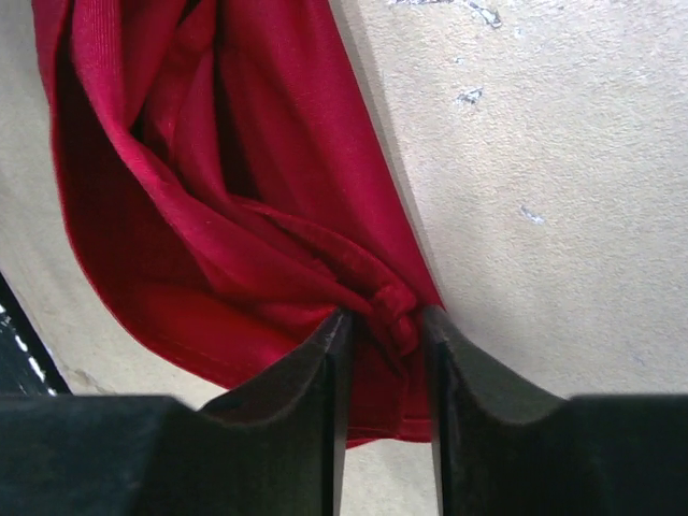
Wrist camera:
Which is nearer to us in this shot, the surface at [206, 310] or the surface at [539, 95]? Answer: surface at [539, 95]
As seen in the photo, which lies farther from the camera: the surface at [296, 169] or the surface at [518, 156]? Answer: surface at [296, 169]
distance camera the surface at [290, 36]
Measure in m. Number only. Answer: 0.134
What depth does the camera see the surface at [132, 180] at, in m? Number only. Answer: 0.171
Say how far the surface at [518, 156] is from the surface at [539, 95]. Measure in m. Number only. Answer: 0.017
